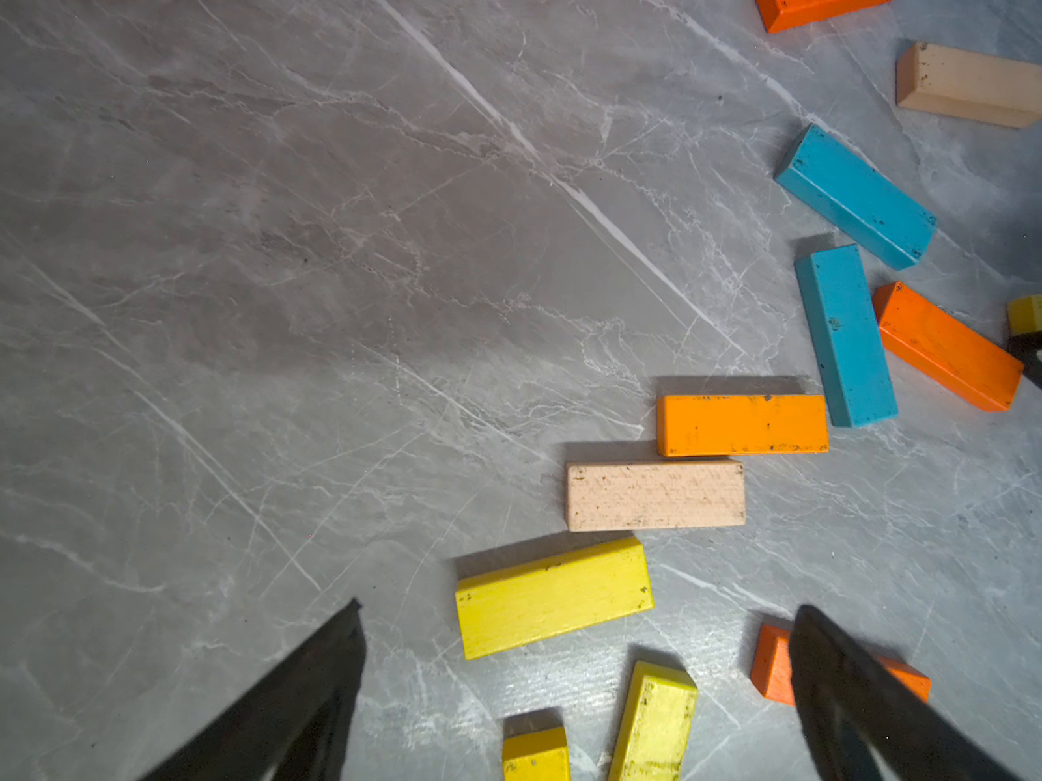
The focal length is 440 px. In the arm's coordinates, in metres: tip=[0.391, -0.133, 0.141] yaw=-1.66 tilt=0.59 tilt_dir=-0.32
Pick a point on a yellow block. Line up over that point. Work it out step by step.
Yellow block: at (527, 603)
Spot straight below the gripper: (544, 521)
Error right in the picture ≈ -0.009 m
Error up in the picture ≈ -0.031 m
Picture right, in the arm's axes = (cos(yaw), sin(yaw)) = (cos(-1.66), sin(-1.66)) = (-0.089, -0.996)
Picture up, in the arm's axes = (-sin(yaw), cos(yaw)) = (0.996, -0.089)
Move = error right × picture right + error up × picture up = -0.009 × (-0.089, -0.996) + (-0.031) × (0.996, -0.089) = (-0.030, 0.012) m
Target = tip + move = (0.391, -0.133) + (-0.030, 0.012) = (0.361, -0.121) m
Distance to move = √((-0.030)² + 0.012²) = 0.032 m
Lined up already (within 0.02 m)? 0.032 ≥ 0.02, so no
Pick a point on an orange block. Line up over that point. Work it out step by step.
Orange block: at (927, 337)
Spot straight below the gripper: (544, 521)
Error right in the picture ≈ 0.206 m
Error up in the picture ≈ 0.088 m
Picture right, in the arm's axes = (cos(yaw), sin(yaw)) = (cos(-1.66), sin(-1.66)) = (-0.089, -0.996)
Picture up, in the arm's axes = (-sin(yaw), cos(yaw)) = (0.996, -0.089)
Move = error right × picture right + error up × picture up = 0.206 × (-0.089, -0.996) + 0.088 × (0.996, -0.089) = (0.069, -0.213) m
Target = tip + move = (0.391, -0.133) + (0.069, -0.213) = (0.460, -0.346) m
Distance to move = √(0.069² + (-0.213)²) = 0.224 m
Lined up already (within 0.02 m)? 0.224 ≥ 0.02, so no
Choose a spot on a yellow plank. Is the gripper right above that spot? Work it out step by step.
Yellow plank: at (536, 755)
Spot straight below the gripper: (544, 521)
Error right in the picture ≈ -0.005 m
Error up in the picture ≈ -0.093 m
Picture right, in the arm's axes = (cos(yaw), sin(yaw)) = (cos(-1.66), sin(-1.66)) = (-0.089, -0.996)
Picture up, in the arm's axes = (-sin(yaw), cos(yaw)) = (0.996, -0.089)
Move = error right × picture right + error up × picture up = -0.005 × (-0.089, -0.996) + (-0.093) × (0.996, -0.089) = (-0.092, 0.013) m
Target = tip + move = (0.391, -0.133) + (-0.092, 0.013) = (0.299, -0.120) m
Distance to move = √((-0.092)² + 0.013²) = 0.093 m
Lined up (within 0.02 m)? 0.093 ≥ 0.02, so no
